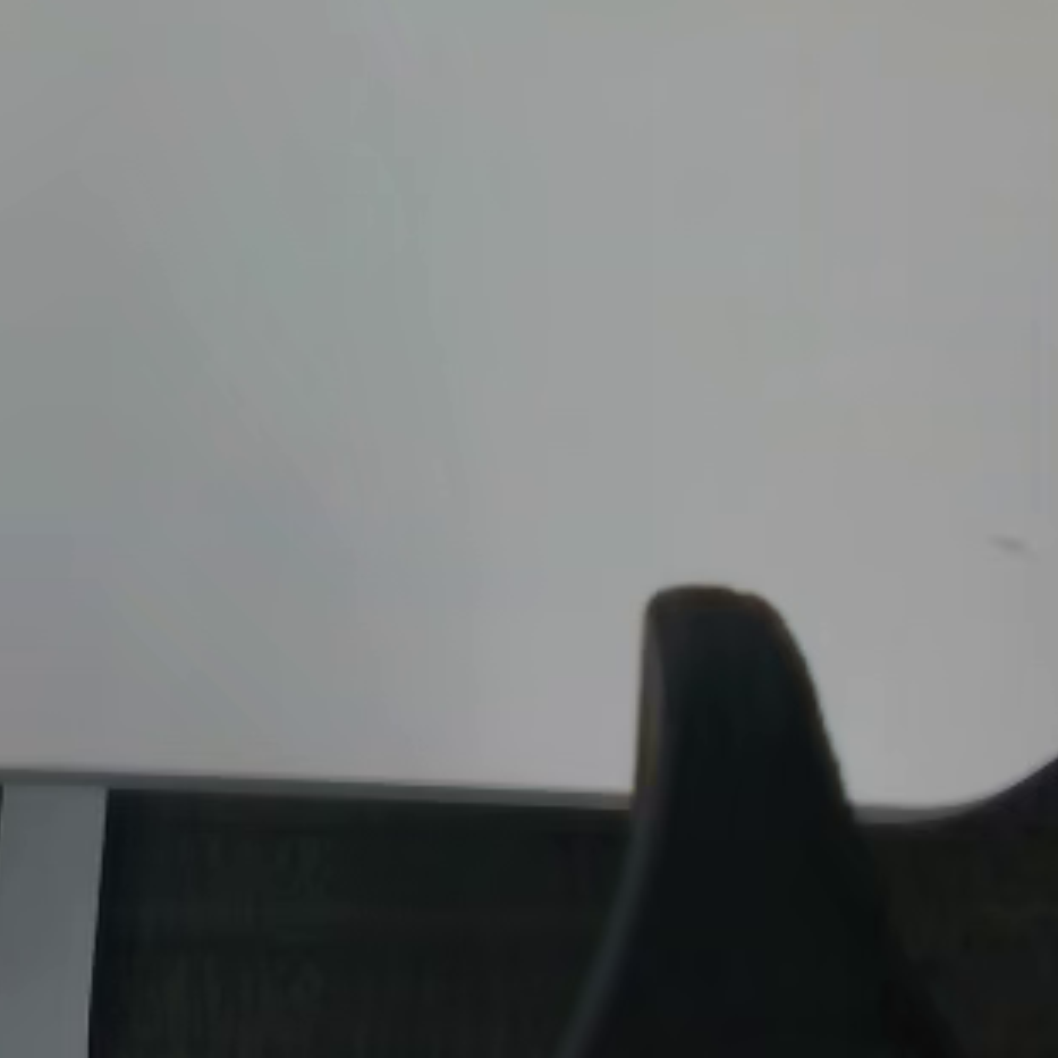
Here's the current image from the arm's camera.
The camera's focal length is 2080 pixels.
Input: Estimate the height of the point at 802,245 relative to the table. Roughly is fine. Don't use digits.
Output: Zero centimetres
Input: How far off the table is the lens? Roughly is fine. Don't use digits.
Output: Forty-seven centimetres
